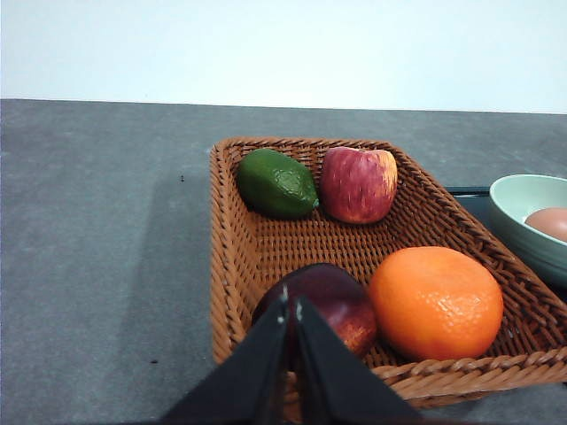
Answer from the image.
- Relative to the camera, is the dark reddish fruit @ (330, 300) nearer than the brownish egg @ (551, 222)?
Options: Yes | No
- Yes
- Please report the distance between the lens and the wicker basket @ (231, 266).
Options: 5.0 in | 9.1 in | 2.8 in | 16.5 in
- 9.1 in
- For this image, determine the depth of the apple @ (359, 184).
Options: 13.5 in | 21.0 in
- 13.5 in
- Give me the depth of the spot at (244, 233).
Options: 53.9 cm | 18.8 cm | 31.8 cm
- 31.8 cm
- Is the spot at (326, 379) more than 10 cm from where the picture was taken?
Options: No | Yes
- No
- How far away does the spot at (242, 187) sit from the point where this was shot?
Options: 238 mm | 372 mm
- 372 mm
